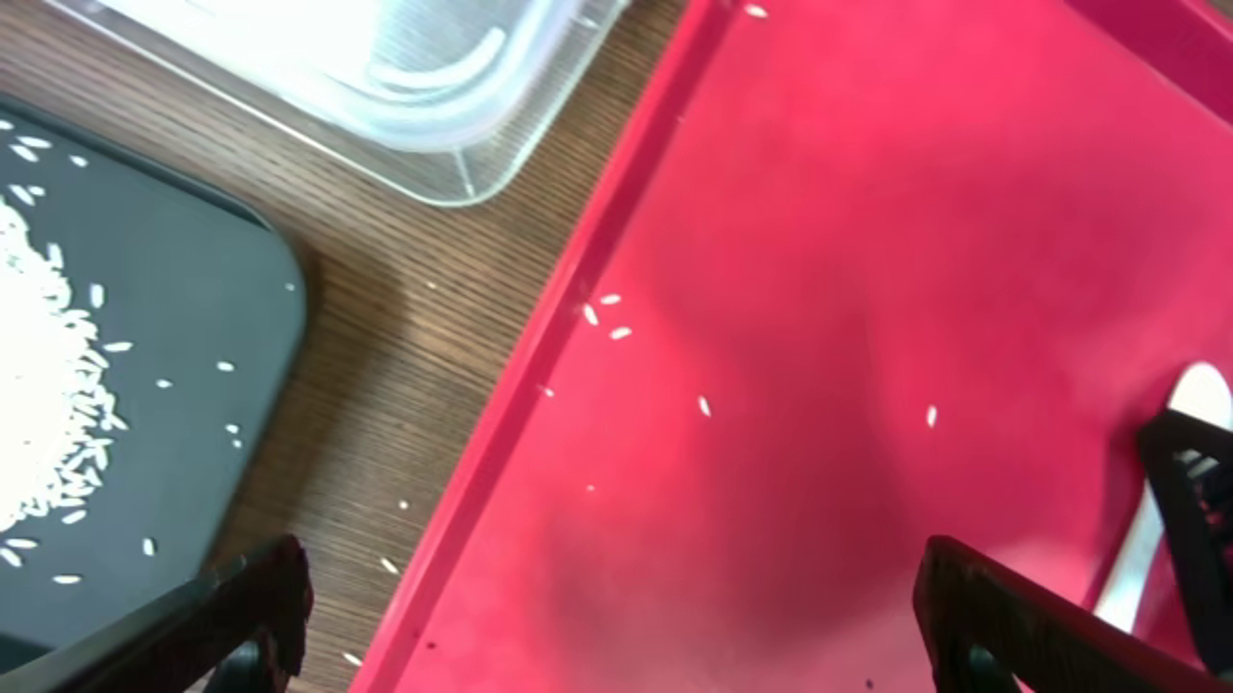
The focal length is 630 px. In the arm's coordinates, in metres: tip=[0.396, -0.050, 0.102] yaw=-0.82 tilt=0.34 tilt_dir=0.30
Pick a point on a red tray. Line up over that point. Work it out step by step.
Red tray: pixel (906, 237)
Spot straight below the gripper: (563, 403)
Gap right in the picture ≈ 0.116 m
Gap up in the picture ≈ 0.055 m
Picture right, in the arm's axes = (cos(yaw), sin(yaw)) = (cos(-0.82), sin(-0.82)) = (0.682, -0.731)
Picture up, in the arm's axes = (-sin(yaw), cos(yaw)) = (0.731, 0.682)
Move = gap right · picture right + gap up · picture up = 0.116 · (0.682, -0.731) + 0.055 · (0.731, 0.682) = (0.119, -0.047) m
Goal = tip + move = (0.396, -0.050) + (0.119, -0.047) = (0.515, -0.097) m
Distance to move = √(0.119² + (-0.047)²) = 0.128 m
Already lined up (within 0.02 m)? 0.128 ≥ 0.02, so no
